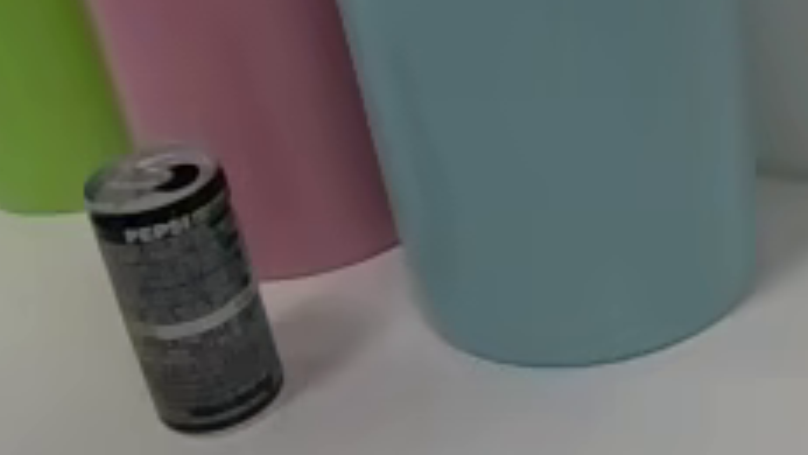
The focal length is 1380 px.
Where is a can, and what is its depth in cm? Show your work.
Pixel: (180, 274)
Opposite edges: (143, 155), (232, 424)
Apparent size = sqrt((232 - 143)^2 + (424 - 155)^2) = 283 px
True size: about 10.9 cm
Depth = focal length * true size / apparent size = 1380 * 10.9 / 283 = 53.2 cm
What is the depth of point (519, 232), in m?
0.51
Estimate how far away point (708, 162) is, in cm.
51.8
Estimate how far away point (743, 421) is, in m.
0.49
